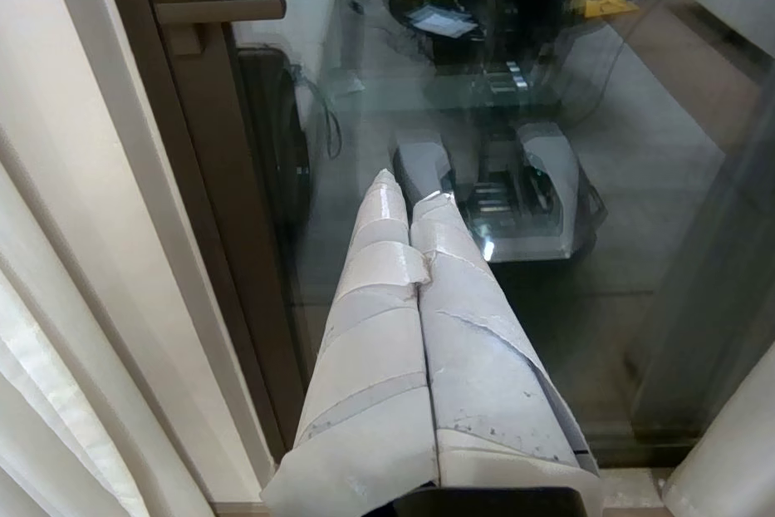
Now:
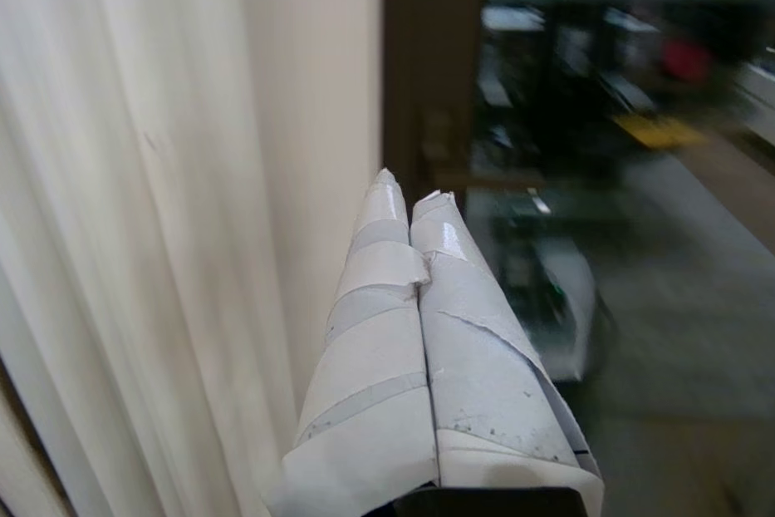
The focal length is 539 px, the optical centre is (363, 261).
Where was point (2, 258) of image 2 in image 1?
out of view
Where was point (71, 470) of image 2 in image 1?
out of view
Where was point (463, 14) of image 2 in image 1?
out of view
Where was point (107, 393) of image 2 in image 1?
out of view
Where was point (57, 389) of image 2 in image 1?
out of view
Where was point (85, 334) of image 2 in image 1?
out of view
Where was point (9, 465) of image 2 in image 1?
out of view
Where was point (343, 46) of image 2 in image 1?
out of view
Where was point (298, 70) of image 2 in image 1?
out of view
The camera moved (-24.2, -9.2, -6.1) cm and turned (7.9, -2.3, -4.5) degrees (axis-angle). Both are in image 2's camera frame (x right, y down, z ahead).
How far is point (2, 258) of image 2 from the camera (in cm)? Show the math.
In image 1: out of view, so can't triangulate
Depth ≈ 43.0 cm
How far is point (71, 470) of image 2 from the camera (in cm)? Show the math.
In image 1: out of view, so can't triangulate
Depth ≈ 58.8 cm
